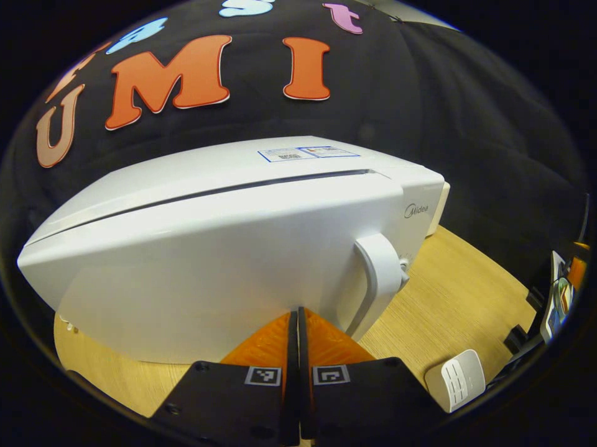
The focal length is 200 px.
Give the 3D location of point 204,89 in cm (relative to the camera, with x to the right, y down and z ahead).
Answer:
(-22.8, -38.4, 34.5)

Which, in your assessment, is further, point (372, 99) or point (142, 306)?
point (372, 99)

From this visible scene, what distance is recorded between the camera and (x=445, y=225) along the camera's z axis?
594 mm

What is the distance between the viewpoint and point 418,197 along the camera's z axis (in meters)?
0.13

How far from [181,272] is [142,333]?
0.10 meters

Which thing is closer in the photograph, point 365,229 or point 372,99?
point 365,229

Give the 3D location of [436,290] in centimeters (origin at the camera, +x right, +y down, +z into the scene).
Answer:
(26.5, 14.2, 29.0)

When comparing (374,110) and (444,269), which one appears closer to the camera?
(444,269)

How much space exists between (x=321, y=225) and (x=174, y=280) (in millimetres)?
84

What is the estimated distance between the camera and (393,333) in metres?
0.23

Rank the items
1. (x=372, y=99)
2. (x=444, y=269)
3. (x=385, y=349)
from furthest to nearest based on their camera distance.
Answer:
1. (x=372, y=99)
2. (x=444, y=269)
3. (x=385, y=349)

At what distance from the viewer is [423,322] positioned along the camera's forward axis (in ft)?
0.77

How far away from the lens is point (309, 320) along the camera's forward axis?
0.12m

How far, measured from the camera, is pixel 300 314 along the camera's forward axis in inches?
4.88

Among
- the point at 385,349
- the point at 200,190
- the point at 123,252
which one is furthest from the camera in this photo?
the point at 385,349

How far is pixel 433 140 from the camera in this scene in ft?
2.05

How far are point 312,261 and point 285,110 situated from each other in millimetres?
516

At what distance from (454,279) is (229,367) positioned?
1.460ft

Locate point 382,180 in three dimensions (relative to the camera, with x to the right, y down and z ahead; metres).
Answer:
(0.053, -0.030, 0.114)

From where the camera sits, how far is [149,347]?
11.2 cm

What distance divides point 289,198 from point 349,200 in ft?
0.10

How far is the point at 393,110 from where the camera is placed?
0.57 metres

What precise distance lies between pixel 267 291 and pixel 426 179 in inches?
5.73
